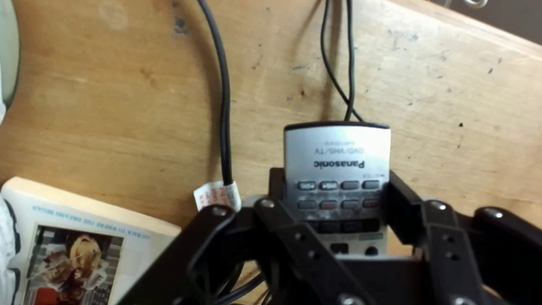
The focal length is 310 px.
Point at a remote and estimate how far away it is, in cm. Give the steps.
Location: (336, 154)
Edge pixels: (280, 185), (381, 189)
Size in the image = √((381 − 280)² + (189 − 185)²) = 101 px
Actual size ≈ 4.8 cm
Depth = focal length × actual size ÷ size in the image = 310 × 4.8 ÷ 101 = 14.7 cm
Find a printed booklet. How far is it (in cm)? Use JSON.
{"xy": [81, 245], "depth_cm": 19.3}
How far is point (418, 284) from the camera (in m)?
0.085
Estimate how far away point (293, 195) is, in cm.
14.6
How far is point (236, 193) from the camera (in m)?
0.219
